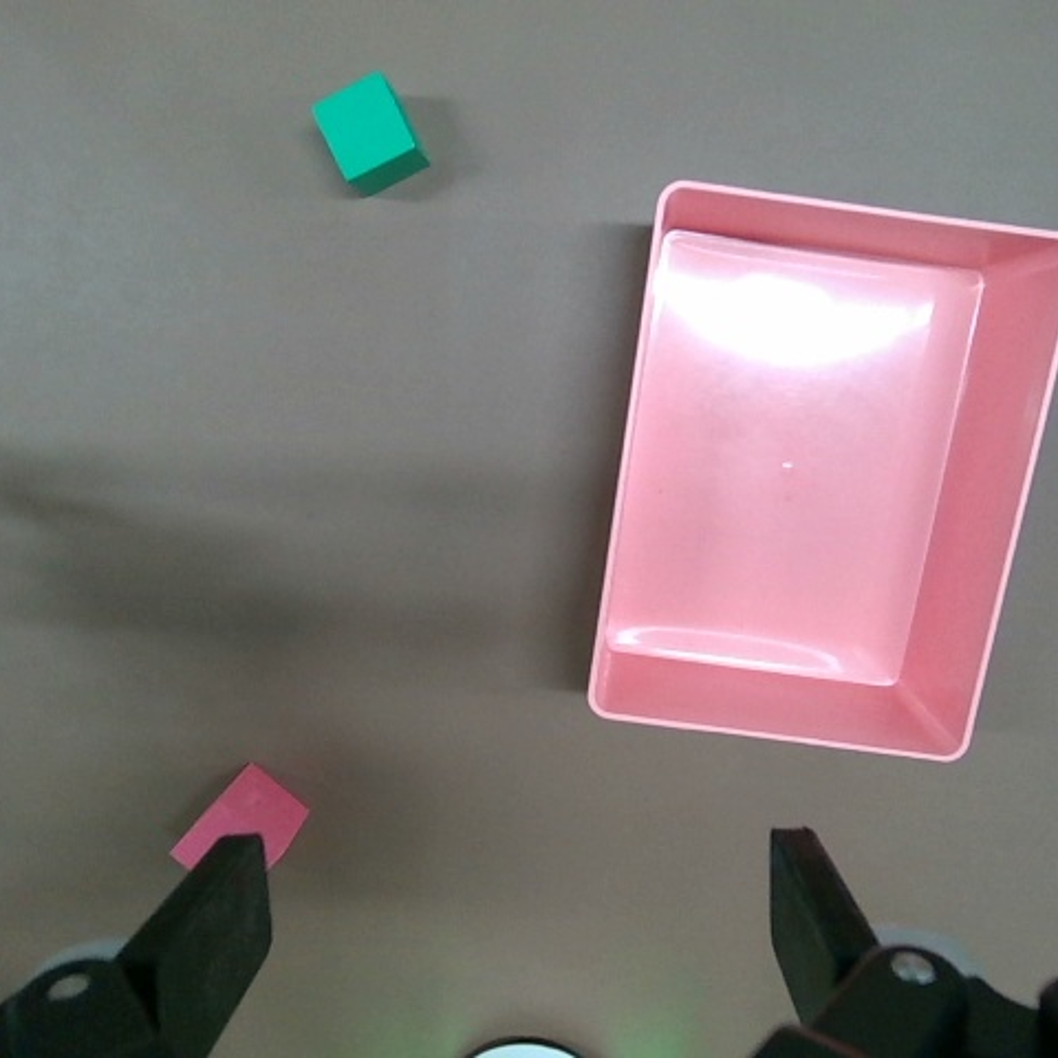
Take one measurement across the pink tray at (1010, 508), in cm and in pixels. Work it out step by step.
Physical size: about 25.6 cm
Opposite edges: (624, 446), (1023, 503)
Size in pixels = sqrt((1023 - 624)^2 + (503 - 446)^2) = 403 px
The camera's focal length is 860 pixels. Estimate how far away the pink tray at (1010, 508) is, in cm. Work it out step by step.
Depth = focal length * physical size / size in pixels = 860 * 25.6 / 403 = 54.6 cm
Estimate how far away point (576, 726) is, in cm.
64.8
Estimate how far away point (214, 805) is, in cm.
61.0
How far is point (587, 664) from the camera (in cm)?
63.7
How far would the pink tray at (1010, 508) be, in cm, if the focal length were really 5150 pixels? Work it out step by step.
Depth = focal length * physical size / size in pixels = 5150 * 25.6 / 403 = 327.1 cm
